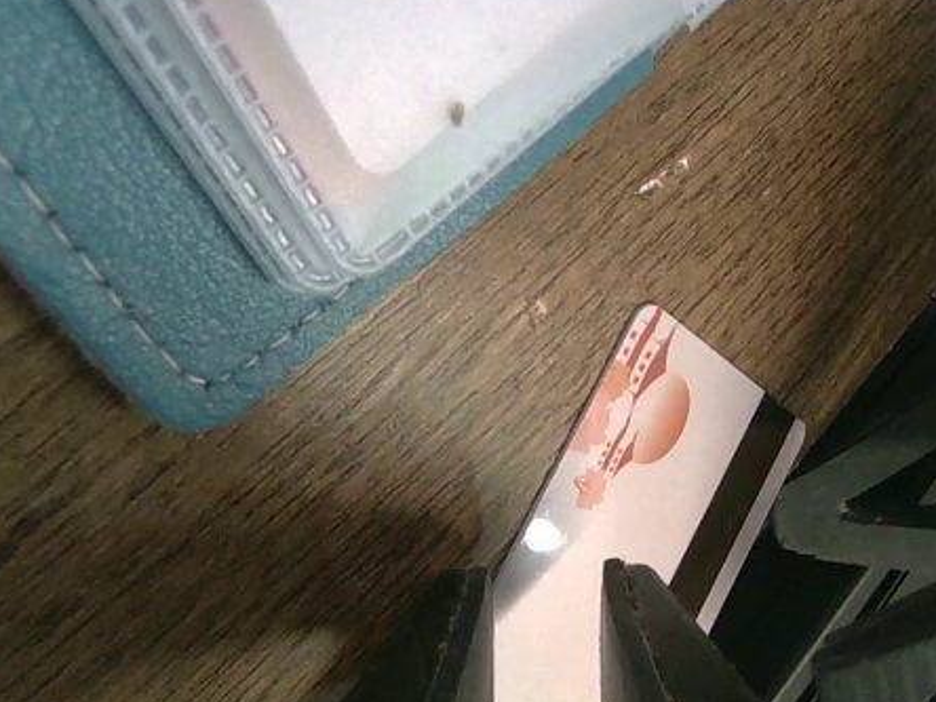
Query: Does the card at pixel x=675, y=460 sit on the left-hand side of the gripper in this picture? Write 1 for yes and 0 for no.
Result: 0
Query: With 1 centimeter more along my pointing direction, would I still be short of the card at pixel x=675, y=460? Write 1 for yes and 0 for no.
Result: 1
